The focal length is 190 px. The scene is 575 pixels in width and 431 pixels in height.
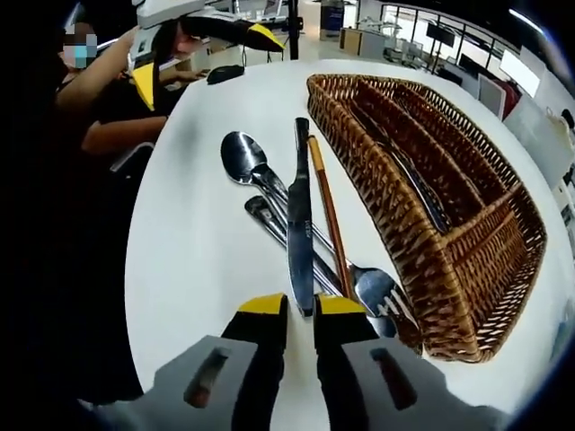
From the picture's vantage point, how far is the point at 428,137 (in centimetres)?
15.1

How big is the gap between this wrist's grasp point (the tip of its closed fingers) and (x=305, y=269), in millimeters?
16

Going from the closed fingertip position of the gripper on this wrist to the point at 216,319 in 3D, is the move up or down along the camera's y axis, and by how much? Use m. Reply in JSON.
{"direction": "down", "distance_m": 0.022}

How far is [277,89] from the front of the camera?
307 millimetres

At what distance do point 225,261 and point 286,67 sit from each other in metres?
0.490

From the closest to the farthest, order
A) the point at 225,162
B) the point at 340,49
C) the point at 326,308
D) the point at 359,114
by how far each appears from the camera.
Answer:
the point at 326,308
the point at 225,162
the point at 359,114
the point at 340,49

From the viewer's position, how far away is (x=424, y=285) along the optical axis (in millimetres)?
99

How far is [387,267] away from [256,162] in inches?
5.90

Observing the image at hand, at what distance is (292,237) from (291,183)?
57 millimetres

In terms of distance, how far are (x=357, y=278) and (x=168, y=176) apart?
0.741ft

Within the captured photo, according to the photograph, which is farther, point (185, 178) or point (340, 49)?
point (340, 49)

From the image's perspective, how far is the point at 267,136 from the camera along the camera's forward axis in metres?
0.218

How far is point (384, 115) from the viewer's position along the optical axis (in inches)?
8.17

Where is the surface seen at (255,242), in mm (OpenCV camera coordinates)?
(-32, 26, 143)

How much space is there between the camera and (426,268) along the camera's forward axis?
9.7 cm

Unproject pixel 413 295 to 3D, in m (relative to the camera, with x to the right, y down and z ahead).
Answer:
(0.086, 0.064, 0.111)

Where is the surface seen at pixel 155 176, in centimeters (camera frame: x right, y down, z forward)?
(-18.0, -4.2, 19.0)

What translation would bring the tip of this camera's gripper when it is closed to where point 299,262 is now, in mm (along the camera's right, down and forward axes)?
(-10, -19, 0)

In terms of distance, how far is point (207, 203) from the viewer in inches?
6.44

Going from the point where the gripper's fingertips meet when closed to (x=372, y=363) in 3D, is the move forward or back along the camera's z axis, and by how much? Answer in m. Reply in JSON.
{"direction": "back", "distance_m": 0.082}

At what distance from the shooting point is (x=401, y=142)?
0.194 metres

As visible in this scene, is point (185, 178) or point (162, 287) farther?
point (185, 178)

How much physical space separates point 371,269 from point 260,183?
0.391 feet

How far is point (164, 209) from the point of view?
16.2cm

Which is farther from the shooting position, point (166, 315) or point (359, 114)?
point (359, 114)

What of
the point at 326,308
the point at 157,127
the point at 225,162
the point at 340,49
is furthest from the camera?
the point at 340,49

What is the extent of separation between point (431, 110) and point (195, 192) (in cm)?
32.8
